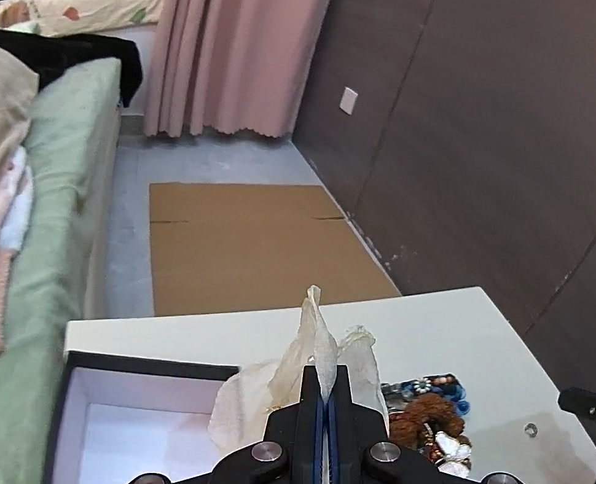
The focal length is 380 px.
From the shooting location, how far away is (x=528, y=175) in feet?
2.243

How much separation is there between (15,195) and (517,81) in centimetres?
92.8

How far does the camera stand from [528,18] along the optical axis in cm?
62.5

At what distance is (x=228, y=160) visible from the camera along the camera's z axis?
1.532m

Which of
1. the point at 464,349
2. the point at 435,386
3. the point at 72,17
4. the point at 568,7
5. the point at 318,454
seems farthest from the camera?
the point at 72,17

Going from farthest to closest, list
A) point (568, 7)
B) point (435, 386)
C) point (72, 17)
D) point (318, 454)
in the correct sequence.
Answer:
1. point (72, 17)
2. point (568, 7)
3. point (435, 386)
4. point (318, 454)

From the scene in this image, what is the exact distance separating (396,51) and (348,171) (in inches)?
18.38

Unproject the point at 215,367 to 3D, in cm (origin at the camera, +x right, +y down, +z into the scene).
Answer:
(-4.7, 7.0, 20.2)

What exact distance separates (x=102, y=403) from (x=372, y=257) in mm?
1053

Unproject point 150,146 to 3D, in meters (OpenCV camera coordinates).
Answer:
(-0.630, -0.415, 1.496)

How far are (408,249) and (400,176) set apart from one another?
0.722 ft

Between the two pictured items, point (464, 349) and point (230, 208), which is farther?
point (230, 208)

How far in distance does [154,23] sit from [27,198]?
1.270 meters

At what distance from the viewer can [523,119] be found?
68.2 centimetres

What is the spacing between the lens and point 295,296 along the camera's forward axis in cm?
98.4

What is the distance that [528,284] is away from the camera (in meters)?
0.687

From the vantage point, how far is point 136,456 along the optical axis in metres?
0.192

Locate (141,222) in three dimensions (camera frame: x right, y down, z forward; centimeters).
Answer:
(-47.8, -6.8, 109.1)

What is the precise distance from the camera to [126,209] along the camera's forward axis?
44.12 inches

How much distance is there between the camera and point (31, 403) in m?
0.202

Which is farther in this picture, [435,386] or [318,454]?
[435,386]

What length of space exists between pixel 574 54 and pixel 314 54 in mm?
1212
